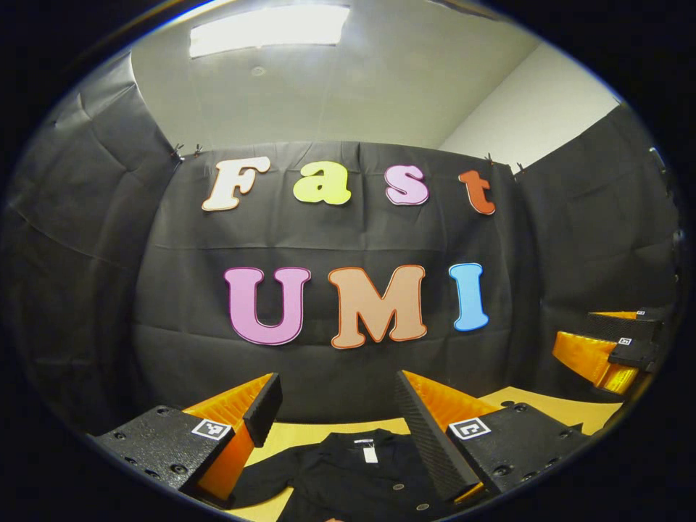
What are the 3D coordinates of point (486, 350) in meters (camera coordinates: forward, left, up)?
(0.746, -0.565, -0.409)

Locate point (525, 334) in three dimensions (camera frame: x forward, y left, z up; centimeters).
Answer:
(77.7, -83.1, -38.3)

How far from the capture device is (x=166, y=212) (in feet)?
2.527

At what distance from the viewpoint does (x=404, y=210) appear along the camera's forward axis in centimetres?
85.9

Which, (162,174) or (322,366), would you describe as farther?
(162,174)

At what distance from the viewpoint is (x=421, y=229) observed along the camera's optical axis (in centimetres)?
83.6

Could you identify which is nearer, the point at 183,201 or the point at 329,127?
the point at 183,201

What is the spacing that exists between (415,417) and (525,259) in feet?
3.671

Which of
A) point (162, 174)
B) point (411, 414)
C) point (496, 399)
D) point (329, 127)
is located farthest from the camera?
point (329, 127)

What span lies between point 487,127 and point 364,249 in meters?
2.024

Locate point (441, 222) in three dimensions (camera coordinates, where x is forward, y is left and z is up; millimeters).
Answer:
(854, -373, 173)

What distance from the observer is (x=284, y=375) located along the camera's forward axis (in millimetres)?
648

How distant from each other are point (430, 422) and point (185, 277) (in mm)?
905

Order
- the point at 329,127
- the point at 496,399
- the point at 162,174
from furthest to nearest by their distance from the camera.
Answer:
the point at 329,127 > the point at 162,174 > the point at 496,399

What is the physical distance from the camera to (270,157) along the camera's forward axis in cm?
89.9

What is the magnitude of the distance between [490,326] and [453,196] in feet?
2.120

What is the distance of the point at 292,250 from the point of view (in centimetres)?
76.2

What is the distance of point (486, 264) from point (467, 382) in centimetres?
55.8

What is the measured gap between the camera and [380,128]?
2.055 metres

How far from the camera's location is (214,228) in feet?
2.535

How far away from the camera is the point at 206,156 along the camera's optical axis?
0.888m

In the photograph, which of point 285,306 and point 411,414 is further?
point 285,306

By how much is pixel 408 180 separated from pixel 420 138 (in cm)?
189.0
